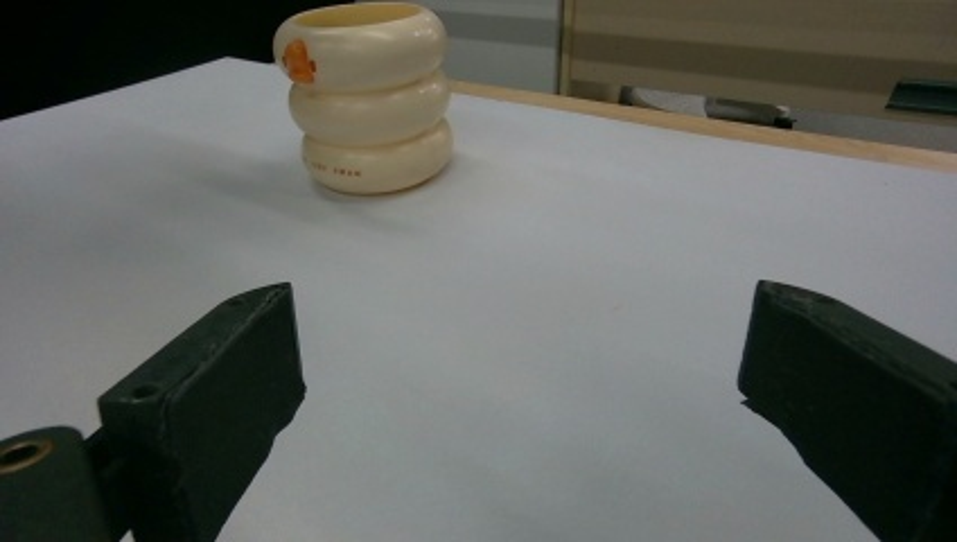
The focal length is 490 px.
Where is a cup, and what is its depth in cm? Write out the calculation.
Position in the image: (364, 95)
Endpoints: (289, 105), (449, 92)
Apparent size = sqrt((449 - 289)^2 + (105 - 92)^2) = 161 px
Physical size ≈ 9.7 cm
Depth = focal length * physical size / apparent size = 490 * 9.7 / 161 = 29.5 cm
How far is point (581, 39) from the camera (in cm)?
141.5
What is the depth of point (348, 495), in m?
0.158
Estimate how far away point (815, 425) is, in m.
0.078
